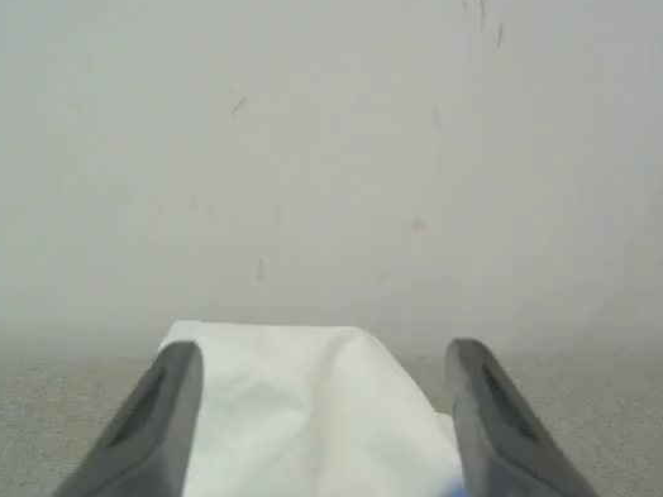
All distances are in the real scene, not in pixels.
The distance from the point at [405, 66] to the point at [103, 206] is 24 centimeters.
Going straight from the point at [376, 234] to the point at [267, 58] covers 16 centimeters.
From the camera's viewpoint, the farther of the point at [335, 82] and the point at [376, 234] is the point at [376, 234].
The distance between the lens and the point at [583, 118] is 48 centimeters.
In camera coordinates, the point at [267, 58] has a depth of 42 centimeters.
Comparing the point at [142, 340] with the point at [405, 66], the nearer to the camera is the point at [405, 66].
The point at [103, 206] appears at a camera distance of 45 centimeters.
